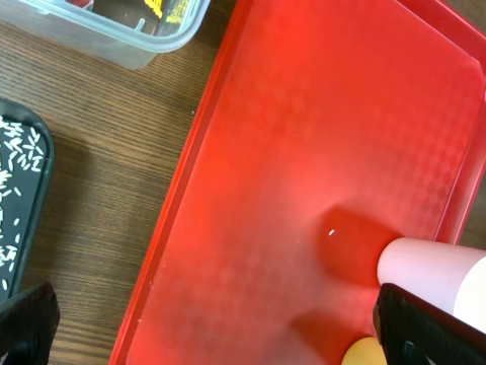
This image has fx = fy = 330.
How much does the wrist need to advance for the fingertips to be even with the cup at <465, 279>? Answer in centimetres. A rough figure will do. 11 cm.
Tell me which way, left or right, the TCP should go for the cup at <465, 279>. Right.
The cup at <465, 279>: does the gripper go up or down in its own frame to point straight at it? Down.
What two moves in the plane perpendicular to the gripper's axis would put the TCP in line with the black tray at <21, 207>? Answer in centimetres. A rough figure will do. Left 13 cm and down 3 cm.
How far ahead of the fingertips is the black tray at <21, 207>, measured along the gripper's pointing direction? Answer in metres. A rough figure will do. 0.11 m.
